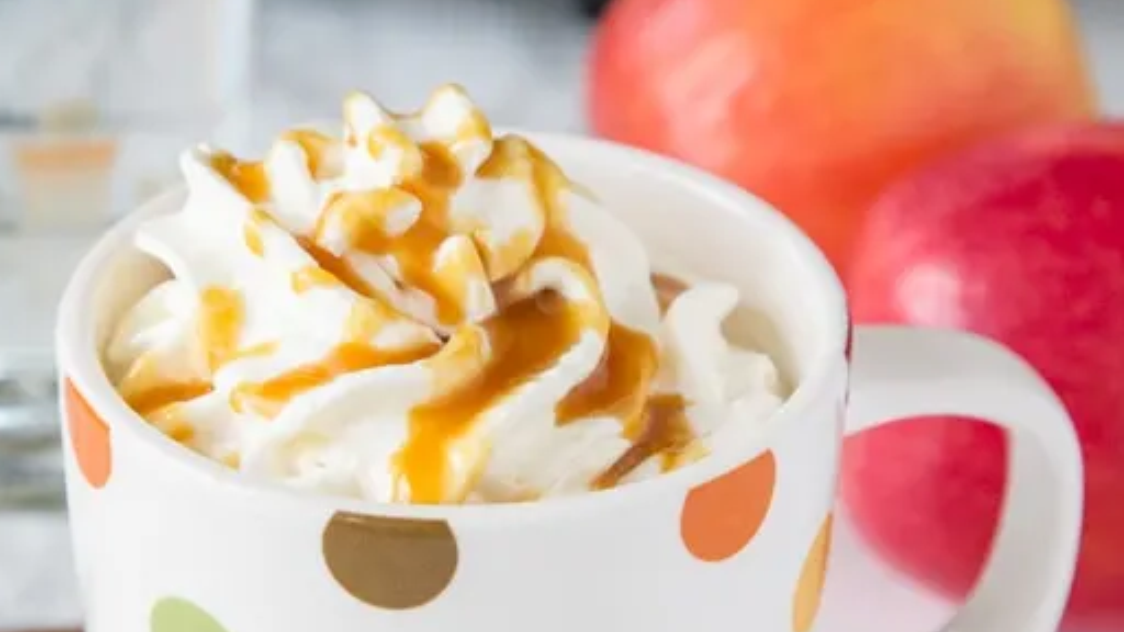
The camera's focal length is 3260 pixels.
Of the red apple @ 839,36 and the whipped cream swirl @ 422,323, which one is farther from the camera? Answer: red apple
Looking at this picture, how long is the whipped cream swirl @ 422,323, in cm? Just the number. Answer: 7.0
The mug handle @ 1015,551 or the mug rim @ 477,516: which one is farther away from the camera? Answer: mug handle
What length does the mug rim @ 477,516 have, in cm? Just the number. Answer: 8.5
